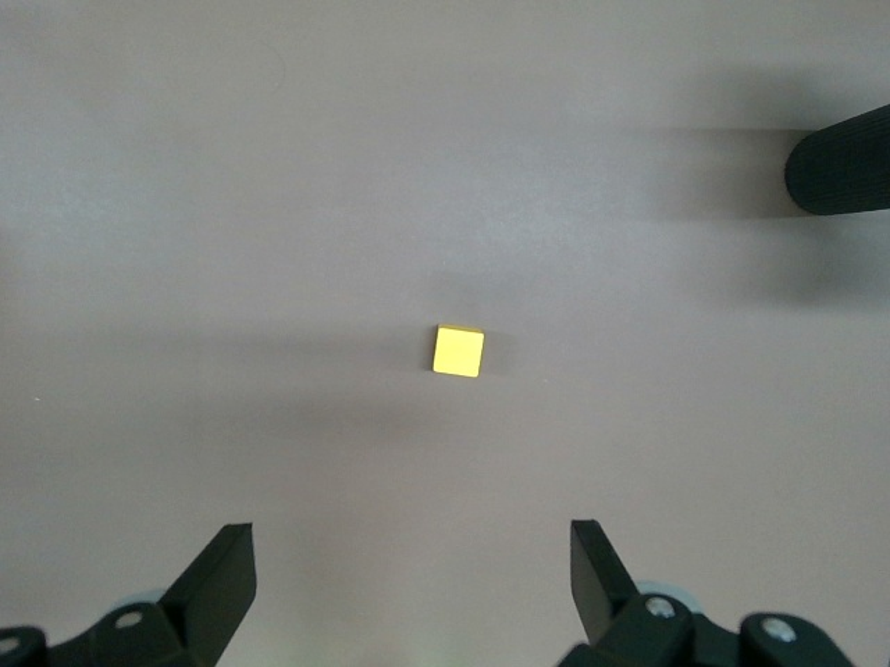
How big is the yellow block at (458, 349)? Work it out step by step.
Actual size ≈ 5.2 cm
Endpoints: (455, 373), (462, 327)
Size in the image = √((462 − 455)² + (373 − 327)²) = 47 px
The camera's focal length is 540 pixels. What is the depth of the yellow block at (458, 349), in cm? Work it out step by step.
Depth = focal length × actual size ÷ size in the image = 540 × 5.2 ÷ 47 = 59.7 cm
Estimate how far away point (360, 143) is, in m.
0.603
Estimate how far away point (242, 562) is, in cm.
14.5
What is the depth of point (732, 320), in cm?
62.8
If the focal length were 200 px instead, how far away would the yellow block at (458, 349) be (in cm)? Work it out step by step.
Depth = focal length × actual size ÷ size in the image = 200 × 5.2 ÷ 47 = 22.1 cm
